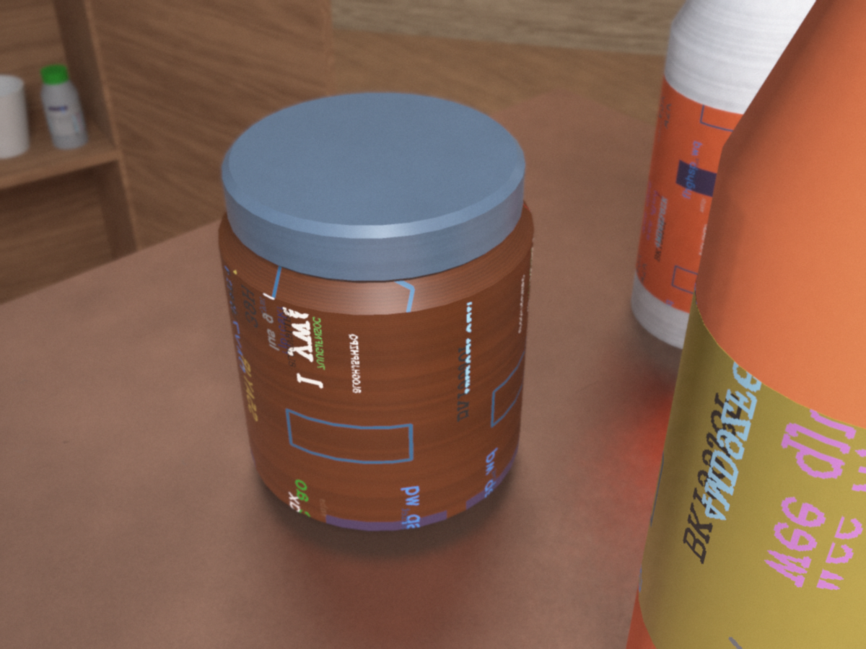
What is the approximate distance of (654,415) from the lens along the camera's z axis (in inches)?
12.12

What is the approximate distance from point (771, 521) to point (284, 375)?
4.90 inches

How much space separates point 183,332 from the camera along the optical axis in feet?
1.12

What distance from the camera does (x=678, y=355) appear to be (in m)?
0.33

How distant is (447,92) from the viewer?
269.7 cm

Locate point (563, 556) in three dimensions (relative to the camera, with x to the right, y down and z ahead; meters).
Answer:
(0.035, 0.062, 0.263)

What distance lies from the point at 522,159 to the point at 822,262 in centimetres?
12.0

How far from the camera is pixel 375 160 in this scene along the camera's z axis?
236mm

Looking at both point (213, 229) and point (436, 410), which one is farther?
point (213, 229)

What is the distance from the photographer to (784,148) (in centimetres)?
13.1

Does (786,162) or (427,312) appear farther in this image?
(427,312)

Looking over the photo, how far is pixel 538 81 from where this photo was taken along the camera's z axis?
9.038ft

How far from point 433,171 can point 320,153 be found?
2.9 cm

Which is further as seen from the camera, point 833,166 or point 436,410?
point 436,410

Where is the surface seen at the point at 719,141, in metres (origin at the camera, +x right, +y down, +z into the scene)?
(0.084, -0.054, 0.289)

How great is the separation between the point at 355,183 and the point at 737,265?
108 mm

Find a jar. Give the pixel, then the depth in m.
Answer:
[378, 304], 0.220 m

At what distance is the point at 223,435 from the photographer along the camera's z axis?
301 mm
